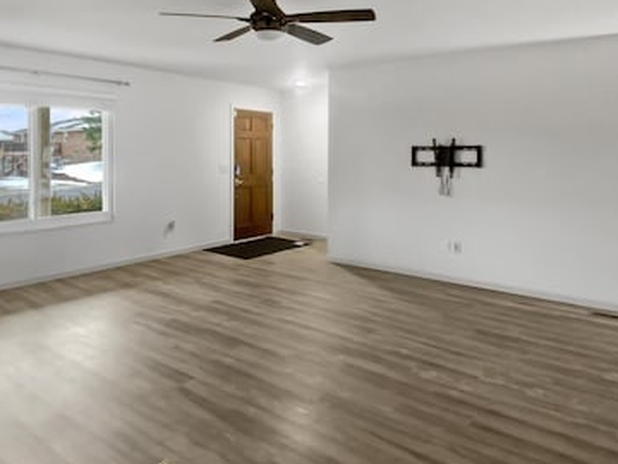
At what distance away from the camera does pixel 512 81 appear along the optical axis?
544 centimetres

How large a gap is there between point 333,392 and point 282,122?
660cm

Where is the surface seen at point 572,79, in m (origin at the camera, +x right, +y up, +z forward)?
(2.53, 1.47, 5.09)

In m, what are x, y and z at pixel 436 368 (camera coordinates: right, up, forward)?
(0.87, -0.94, 3.54)

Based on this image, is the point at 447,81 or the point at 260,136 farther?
the point at 260,136

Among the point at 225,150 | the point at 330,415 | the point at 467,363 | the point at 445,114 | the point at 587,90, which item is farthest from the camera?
the point at 225,150

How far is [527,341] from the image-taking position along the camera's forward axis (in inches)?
162

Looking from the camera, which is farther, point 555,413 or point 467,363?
point 467,363

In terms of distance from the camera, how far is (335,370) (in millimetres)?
3471

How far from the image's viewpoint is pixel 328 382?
328 cm

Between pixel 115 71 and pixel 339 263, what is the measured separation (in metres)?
3.75

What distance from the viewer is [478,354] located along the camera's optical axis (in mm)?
3803

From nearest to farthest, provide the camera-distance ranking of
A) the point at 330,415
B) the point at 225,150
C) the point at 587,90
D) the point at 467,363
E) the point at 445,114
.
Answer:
1. the point at 330,415
2. the point at 467,363
3. the point at 587,90
4. the point at 445,114
5. the point at 225,150

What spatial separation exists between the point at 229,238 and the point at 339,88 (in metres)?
2.96

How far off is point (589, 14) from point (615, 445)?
10.7ft

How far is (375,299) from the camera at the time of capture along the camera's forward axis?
520 cm

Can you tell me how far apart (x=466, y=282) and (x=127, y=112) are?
4.65 metres

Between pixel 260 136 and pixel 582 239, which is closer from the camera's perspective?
pixel 582 239

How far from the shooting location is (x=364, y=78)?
6.50 m

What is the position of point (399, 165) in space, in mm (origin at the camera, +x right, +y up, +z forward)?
(1085, 803, 6316)

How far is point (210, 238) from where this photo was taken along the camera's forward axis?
25.6ft

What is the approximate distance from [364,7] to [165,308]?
3.13 meters

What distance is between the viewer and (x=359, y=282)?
19.3 ft
